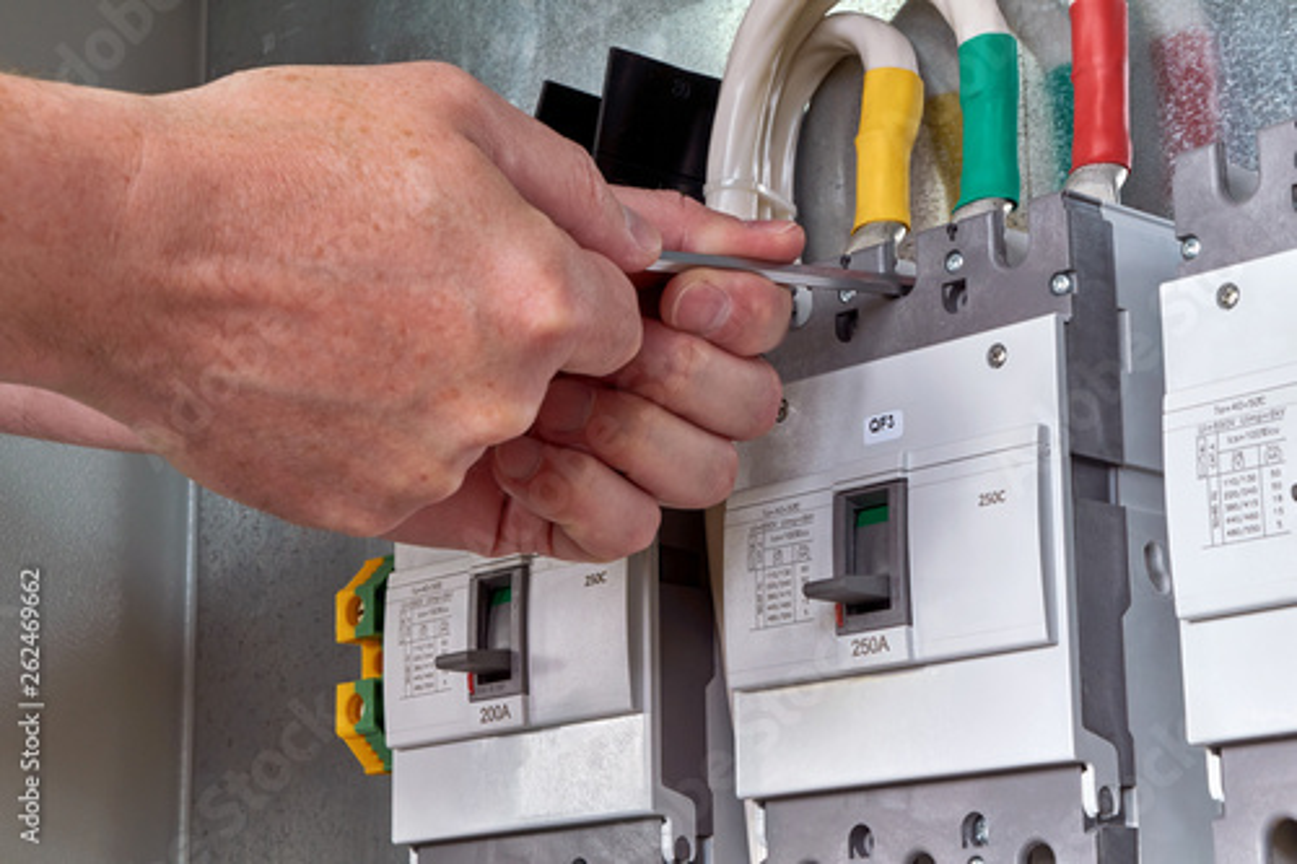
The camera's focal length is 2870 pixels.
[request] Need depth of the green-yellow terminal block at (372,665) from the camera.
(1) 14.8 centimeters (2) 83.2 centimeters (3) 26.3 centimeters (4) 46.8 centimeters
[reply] 2
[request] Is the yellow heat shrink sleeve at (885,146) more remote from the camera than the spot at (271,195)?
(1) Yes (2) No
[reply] 1
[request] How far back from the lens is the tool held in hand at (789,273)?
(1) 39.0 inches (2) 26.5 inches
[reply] 2
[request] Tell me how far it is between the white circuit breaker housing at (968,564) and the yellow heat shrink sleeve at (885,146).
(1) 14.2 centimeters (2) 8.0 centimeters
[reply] 1
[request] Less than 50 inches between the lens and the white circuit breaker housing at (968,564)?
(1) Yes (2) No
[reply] 1
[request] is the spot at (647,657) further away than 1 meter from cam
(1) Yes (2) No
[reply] 2
